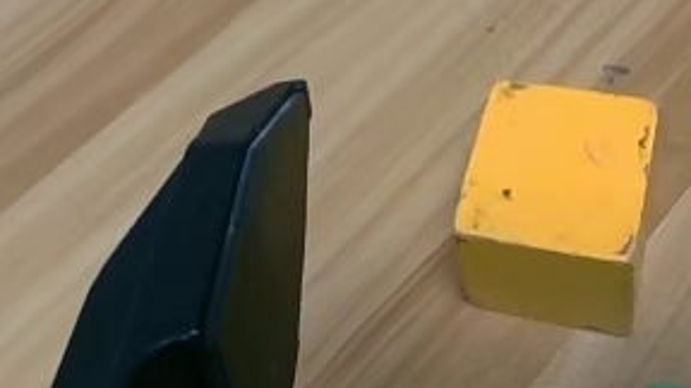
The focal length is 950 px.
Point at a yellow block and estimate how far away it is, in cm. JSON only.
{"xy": [548, 219], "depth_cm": 18.9}
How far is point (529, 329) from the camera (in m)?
0.213
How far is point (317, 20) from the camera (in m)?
0.271
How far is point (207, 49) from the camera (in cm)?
26.7
